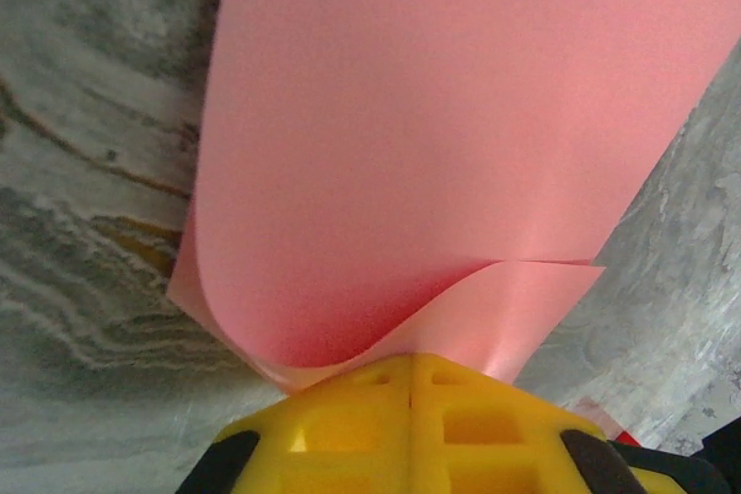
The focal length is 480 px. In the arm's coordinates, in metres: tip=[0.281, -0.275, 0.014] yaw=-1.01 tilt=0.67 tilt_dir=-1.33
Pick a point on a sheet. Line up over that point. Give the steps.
Sheet: at (467, 89)
Spot straight below the gripper: (401, 375)
Offset right in the picture ≈ 0.011 m
Offset up in the picture ≈ 0.057 m
Picture right, in the arm's axes = (cos(yaw), sin(yaw)) = (cos(-1.01), sin(-1.01)) = (0.532, -0.847)
Picture up, in the arm's axes = (-sin(yaw), cos(yaw)) = (0.847, 0.532)
Move = offset right * picture right + offset up * picture up = 0.011 * (0.532, -0.847) + 0.057 * (0.847, 0.532) = (0.054, 0.021) m
New position = tip + move = (0.281, -0.275) + (0.054, 0.021) = (0.335, -0.254) m
Length of the move = sqrt(0.054^2 + 0.021^2) = 0.058 m
Lined up already (within 0.02 m)? 0.058 >= 0.02, so no
